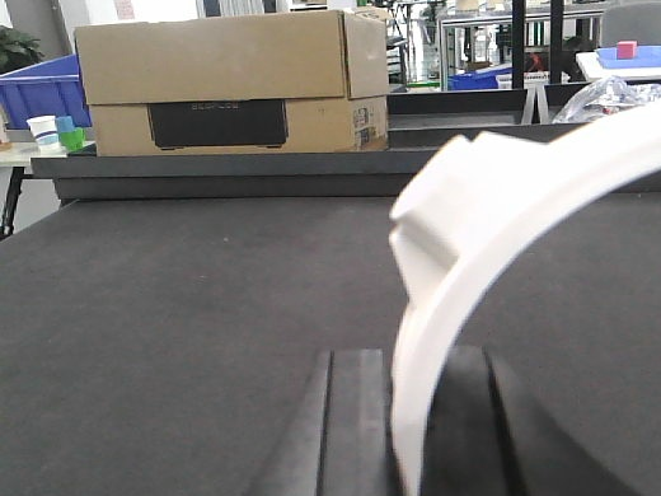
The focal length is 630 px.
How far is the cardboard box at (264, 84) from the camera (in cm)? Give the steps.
Physical size ≈ 51.4 cm
Edge pixels: (87, 94), (386, 78)
Size in pixels = √((386 - 87)² + (94 - 78)²) = 299 px
Depth = focal length · physical size / size in pixels = 630 · 51.4 / 299 = 108.3 cm
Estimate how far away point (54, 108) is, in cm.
176.4
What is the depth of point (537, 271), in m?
0.752
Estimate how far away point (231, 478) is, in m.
0.488
